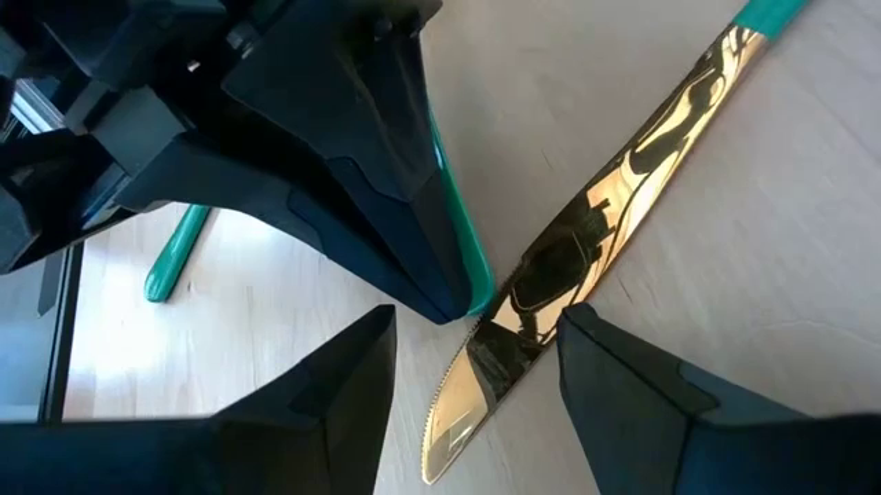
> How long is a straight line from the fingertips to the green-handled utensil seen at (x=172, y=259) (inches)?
6.7 inches
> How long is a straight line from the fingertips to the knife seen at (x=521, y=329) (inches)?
0.6 inches
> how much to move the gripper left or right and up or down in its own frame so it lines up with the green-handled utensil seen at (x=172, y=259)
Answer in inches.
left by 5.4 inches and down by 0.9 inches
